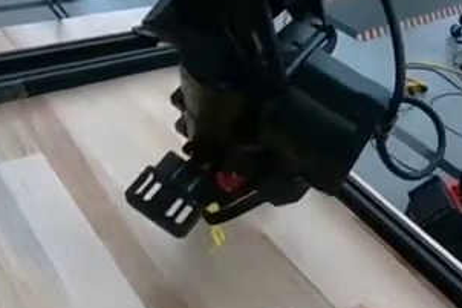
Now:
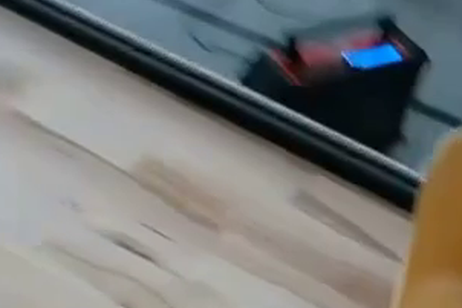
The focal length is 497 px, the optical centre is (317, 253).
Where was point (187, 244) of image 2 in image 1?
out of view
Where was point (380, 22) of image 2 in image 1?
out of view
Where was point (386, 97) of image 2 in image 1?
out of view
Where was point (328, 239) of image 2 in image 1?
out of view
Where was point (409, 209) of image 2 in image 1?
out of view
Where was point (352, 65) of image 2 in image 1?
out of view
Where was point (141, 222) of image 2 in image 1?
out of view
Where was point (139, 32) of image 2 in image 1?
hidden
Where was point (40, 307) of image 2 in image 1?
out of view
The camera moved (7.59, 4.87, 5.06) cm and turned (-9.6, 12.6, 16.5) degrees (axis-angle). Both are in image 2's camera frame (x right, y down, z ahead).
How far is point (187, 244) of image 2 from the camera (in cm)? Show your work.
Same point in image 1: out of view, so can't triangulate
Estimated depth ≈ 34.2 cm
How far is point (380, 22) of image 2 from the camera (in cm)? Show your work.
Same point in image 1: out of view, so can't triangulate
Estimated depth ≈ 139.8 cm
